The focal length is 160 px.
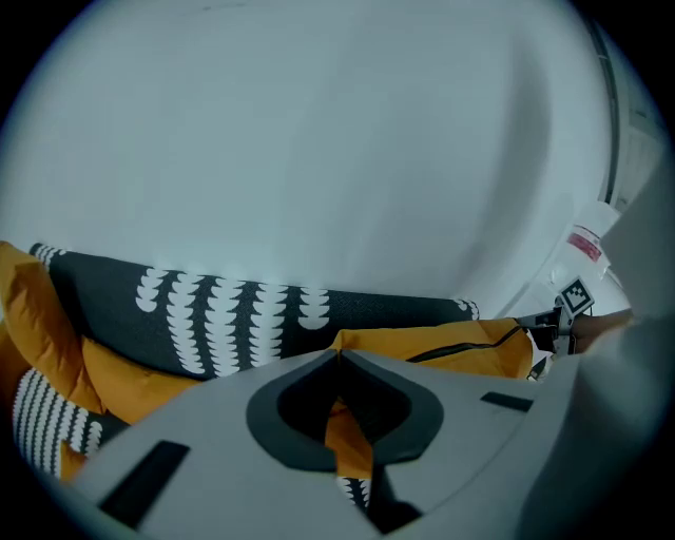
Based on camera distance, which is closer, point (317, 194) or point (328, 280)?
point (317, 194)

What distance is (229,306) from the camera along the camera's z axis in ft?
0.65

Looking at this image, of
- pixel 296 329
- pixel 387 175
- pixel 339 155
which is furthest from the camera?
pixel 296 329

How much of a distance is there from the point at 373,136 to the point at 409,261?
0.20 m

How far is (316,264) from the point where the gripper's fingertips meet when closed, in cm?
15.0

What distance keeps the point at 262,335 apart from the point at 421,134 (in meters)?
0.35

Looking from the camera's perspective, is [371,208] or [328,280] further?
[328,280]

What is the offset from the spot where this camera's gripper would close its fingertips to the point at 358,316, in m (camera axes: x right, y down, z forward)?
(0.030, 0.024, 0.149)

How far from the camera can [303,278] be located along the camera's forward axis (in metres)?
0.25

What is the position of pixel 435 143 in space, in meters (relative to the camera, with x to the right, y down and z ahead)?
(0.131, -0.168, 0.157)

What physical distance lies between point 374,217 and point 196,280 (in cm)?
27.9

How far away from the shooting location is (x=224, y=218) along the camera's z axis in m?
0.17

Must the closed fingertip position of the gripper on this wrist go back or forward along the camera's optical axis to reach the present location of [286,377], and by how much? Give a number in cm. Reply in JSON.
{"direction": "back", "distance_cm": 3.9}

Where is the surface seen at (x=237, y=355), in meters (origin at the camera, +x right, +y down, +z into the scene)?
(-0.154, 0.135, 0.211)

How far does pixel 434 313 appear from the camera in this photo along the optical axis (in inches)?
12.54

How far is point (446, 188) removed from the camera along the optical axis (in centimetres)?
19.6

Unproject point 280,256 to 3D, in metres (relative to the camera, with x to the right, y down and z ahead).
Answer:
(-0.080, -0.020, 0.221)

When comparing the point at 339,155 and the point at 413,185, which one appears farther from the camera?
the point at 413,185

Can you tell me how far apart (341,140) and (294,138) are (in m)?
0.05

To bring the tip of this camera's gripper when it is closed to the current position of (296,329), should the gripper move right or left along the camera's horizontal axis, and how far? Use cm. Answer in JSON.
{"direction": "left", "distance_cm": 6.5}

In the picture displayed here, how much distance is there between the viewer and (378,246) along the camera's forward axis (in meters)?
0.24

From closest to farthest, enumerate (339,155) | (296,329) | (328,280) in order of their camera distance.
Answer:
(339,155) < (296,329) < (328,280)

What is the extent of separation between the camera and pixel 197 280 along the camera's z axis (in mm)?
197

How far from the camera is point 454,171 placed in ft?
0.59

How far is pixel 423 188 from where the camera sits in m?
0.19

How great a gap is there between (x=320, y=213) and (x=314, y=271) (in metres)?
0.09

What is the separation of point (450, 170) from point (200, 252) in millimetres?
383
